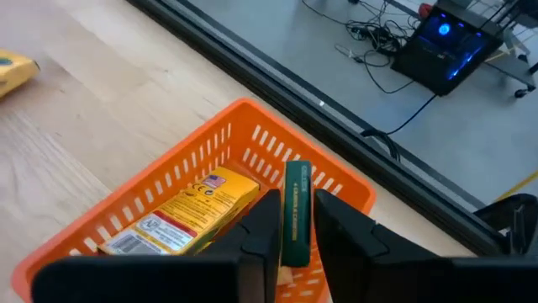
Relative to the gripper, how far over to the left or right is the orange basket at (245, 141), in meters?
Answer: 0.029 m to the left.
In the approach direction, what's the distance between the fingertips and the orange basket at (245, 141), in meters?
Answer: 0.101 m.
